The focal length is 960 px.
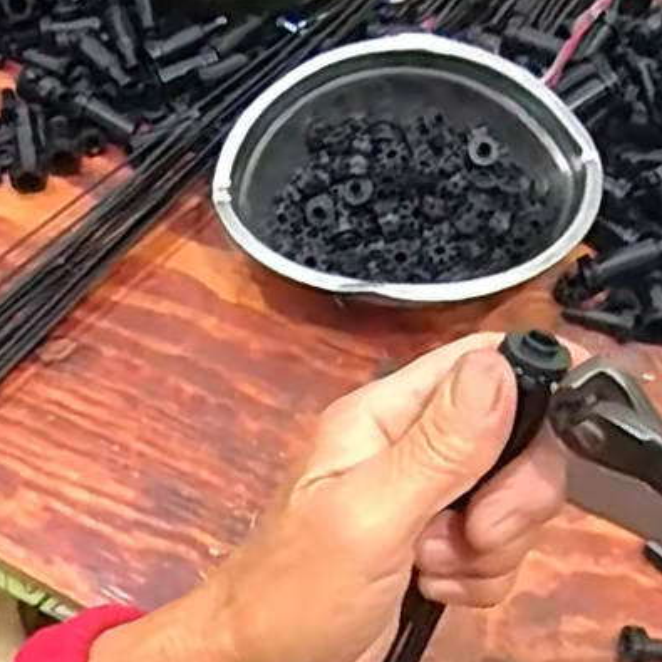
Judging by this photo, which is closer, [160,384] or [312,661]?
[312,661]

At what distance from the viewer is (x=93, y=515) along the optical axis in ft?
1.613

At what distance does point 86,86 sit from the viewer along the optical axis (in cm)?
67.5

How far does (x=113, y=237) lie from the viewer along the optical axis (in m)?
0.582

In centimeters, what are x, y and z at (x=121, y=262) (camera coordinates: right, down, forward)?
(-13.3, -4.4, 59.9)

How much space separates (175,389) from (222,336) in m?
0.048

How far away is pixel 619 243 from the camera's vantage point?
0.595 meters

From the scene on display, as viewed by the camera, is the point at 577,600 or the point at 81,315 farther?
the point at 81,315

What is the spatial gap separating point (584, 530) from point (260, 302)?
8.98 inches

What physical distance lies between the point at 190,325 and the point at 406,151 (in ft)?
0.566

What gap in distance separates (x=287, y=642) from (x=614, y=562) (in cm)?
27.8

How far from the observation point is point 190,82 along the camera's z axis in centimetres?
66.7

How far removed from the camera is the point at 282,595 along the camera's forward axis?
0.826 feet

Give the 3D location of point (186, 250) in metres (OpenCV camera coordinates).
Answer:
(-0.092, -0.052, 0.607)

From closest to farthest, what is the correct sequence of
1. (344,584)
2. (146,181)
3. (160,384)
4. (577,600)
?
1. (344,584)
2. (577,600)
3. (160,384)
4. (146,181)

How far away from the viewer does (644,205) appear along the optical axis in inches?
23.85

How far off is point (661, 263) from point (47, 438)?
0.372 metres

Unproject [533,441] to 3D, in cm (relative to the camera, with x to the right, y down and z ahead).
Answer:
(5.6, 3.0, 27.0)

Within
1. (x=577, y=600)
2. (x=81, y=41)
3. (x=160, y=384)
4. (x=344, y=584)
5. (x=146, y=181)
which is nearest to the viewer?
(x=344, y=584)

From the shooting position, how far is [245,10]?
0.702m

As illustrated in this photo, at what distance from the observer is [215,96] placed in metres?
0.654

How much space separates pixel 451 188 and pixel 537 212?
0.053 meters

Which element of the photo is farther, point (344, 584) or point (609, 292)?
point (609, 292)
